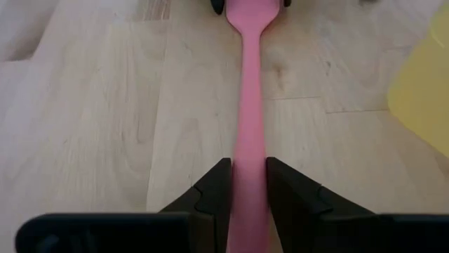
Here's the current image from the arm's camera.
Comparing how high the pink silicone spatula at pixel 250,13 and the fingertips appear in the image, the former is higher.
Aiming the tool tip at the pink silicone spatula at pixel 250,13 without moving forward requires 0.6 centimetres to the right and 7.4 centimetres up.
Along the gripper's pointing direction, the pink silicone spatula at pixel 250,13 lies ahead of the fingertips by 7.2 centimetres.
